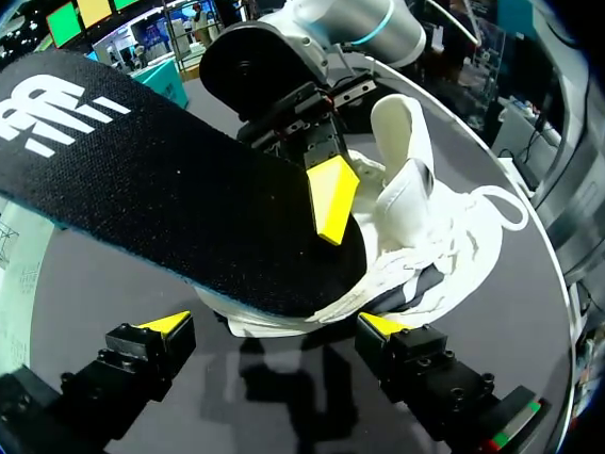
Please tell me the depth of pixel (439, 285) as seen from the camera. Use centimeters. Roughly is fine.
15 cm
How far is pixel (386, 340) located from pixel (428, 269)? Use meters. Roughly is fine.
0.09 m
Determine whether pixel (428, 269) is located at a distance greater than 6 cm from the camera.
yes
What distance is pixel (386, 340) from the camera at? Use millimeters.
76 mm
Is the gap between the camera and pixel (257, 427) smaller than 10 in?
yes
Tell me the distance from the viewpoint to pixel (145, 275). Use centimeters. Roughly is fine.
22 cm
